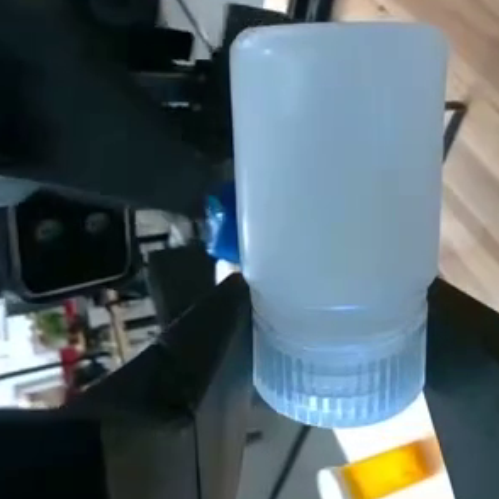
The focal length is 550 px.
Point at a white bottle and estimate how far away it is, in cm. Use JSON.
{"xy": [336, 84], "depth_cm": 8.1}
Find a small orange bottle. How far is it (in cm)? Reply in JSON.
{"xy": [360, 482], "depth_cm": 30.7}
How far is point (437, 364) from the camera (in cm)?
9.2
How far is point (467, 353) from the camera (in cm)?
8.0
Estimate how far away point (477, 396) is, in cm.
7.8
